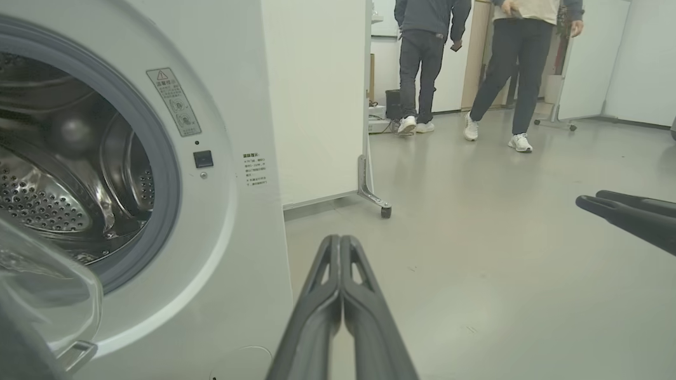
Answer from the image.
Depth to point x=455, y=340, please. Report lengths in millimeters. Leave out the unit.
711
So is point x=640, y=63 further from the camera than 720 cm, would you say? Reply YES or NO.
NO.
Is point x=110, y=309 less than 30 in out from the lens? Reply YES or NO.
YES.
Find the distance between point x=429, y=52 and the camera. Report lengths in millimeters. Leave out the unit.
2505
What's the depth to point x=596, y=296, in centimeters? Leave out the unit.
84.0
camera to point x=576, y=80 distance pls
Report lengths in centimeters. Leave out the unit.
333.3
